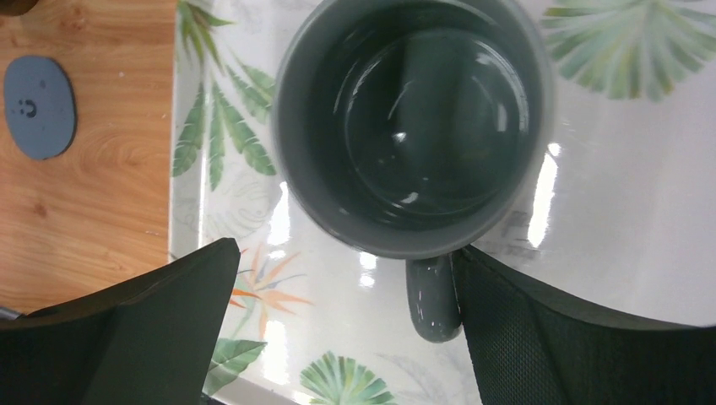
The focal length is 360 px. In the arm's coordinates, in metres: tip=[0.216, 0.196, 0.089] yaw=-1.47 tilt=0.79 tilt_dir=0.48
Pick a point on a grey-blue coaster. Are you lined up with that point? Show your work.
Grey-blue coaster: at (40, 117)
Going straight down, the gripper lands at: (384, 218)
Gap right in the image ≈ -0.293 m
Gap up in the image ≈ 0.064 m
Image right, in the arm's axes = (cos(yaw), sin(yaw)) = (cos(-1.47), sin(-1.47)) = (0.101, -0.995)
Image up, in the arm's axes = (-sin(yaw), cos(yaw)) = (0.995, 0.101)
Move = gap right * image right + gap up * image up = -0.293 * (0.101, -0.995) + 0.064 * (0.995, 0.101) = (0.034, 0.298) m
Goal = tip + move = (0.216, 0.196) + (0.034, 0.298) = (0.250, 0.494) m
Distance to move = sqrt(0.034^2 + 0.298^2) = 0.300 m
Lined up (within 0.02 m)? 0.300 >= 0.02, so no
